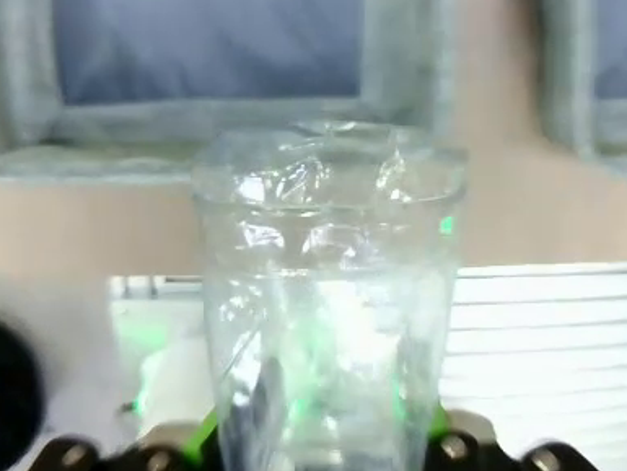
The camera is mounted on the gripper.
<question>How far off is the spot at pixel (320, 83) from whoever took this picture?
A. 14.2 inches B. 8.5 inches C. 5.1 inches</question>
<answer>A</answer>
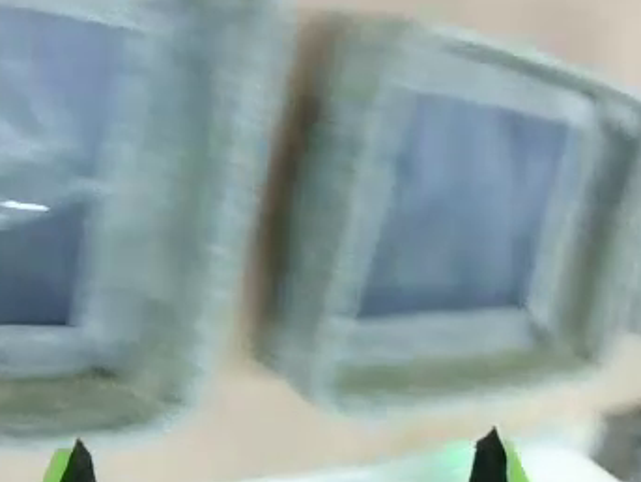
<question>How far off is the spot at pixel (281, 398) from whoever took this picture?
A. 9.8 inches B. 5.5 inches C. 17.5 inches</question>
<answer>C</answer>
